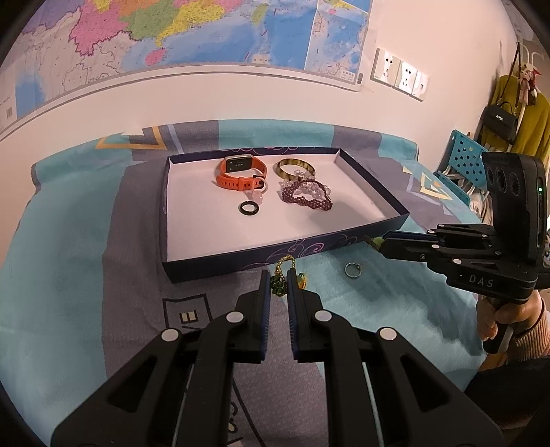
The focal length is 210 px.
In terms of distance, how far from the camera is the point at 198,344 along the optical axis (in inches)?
2.63

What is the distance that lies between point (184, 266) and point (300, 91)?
382 millimetres

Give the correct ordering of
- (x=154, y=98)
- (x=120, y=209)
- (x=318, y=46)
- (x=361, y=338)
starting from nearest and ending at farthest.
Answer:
1. (x=361, y=338)
2. (x=120, y=209)
3. (x=154, y=98)
4. (x=318, y=46)

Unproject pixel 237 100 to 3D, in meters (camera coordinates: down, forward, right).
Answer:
(-0.223, 0.337, -0.072)

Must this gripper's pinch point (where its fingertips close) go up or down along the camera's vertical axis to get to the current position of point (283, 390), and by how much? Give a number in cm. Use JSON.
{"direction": "down", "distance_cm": 8.6}

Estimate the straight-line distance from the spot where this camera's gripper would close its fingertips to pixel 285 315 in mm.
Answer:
54

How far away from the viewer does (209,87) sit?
30.2 centimetres

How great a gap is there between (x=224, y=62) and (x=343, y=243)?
342 millimetres

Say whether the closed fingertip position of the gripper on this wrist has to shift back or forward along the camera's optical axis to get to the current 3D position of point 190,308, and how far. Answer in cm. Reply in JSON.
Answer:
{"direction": "forward", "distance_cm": 2.1}

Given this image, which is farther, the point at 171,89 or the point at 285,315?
the point at 171,89

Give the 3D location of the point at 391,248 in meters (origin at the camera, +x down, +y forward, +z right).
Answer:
(0.023, 0.161, 0.098)

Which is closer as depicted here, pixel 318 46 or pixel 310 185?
pixel 310 185

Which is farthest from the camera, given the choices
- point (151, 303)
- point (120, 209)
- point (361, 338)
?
point (120, 209)

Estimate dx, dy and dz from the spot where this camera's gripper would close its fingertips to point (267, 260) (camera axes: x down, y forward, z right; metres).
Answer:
(0.000, 0.058, -0.008)

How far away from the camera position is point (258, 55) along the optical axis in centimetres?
28.7

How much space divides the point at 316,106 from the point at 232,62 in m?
0.198

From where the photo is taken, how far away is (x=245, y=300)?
0.094 metres

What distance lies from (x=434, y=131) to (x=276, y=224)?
0.755 m

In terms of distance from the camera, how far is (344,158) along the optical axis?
35.4 centimetres

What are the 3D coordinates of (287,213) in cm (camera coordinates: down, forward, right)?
(-1.0, 25.2, 1.3)

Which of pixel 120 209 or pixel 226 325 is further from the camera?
pixel 120 209

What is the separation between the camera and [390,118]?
47.6 centimetres

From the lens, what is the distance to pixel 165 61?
0.773ft

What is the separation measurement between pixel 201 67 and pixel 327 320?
0.386m

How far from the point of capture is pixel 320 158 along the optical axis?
1.179 feet

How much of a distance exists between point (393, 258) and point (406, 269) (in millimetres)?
81

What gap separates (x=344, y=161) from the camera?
355 millimetres
